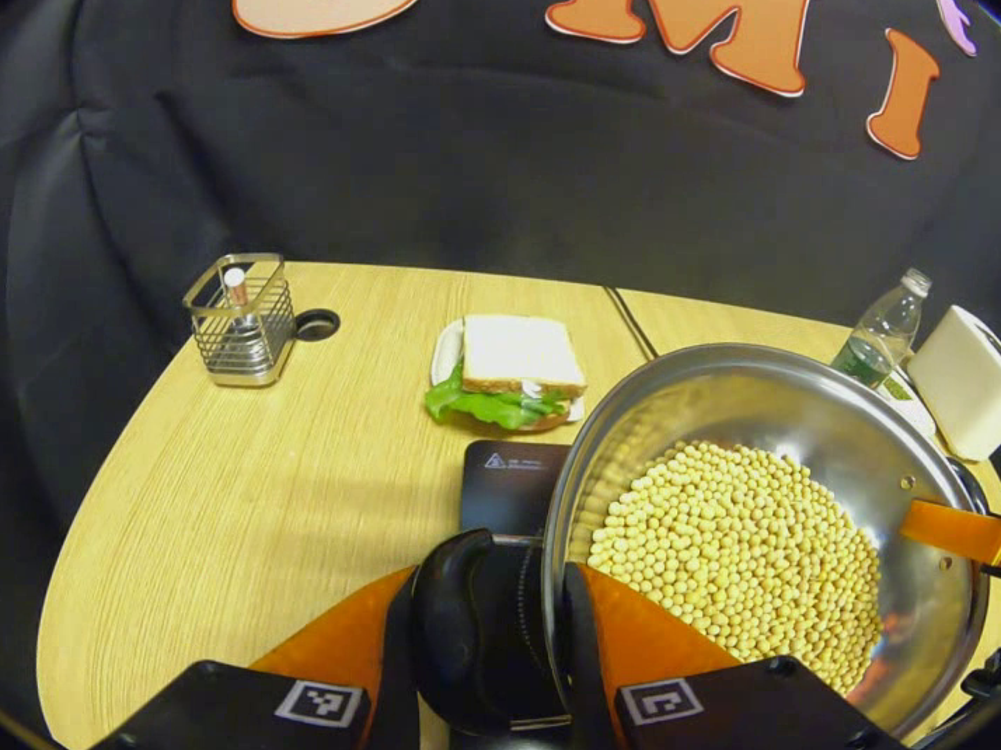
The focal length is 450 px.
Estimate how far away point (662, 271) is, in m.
0.638
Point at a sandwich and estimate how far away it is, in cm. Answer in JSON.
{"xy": [506, 377], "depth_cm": 36.3}
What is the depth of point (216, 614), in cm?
20.7
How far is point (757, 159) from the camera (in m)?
0.479
